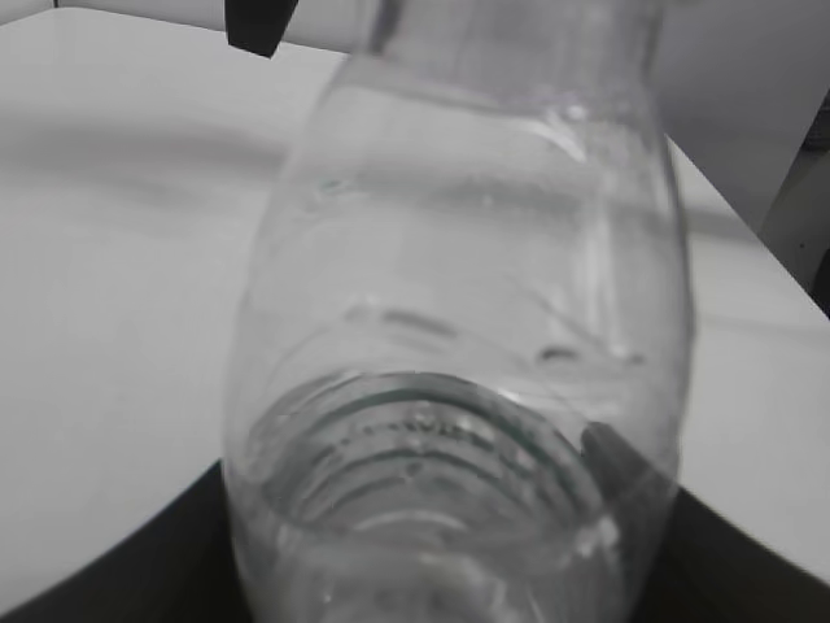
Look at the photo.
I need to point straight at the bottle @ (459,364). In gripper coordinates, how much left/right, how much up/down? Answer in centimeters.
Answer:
right 1.4 cm, down 4.0 cm
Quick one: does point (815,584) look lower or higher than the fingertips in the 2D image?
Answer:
lower
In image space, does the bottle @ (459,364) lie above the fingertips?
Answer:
yes
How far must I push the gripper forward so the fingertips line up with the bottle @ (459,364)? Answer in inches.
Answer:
4.8 in
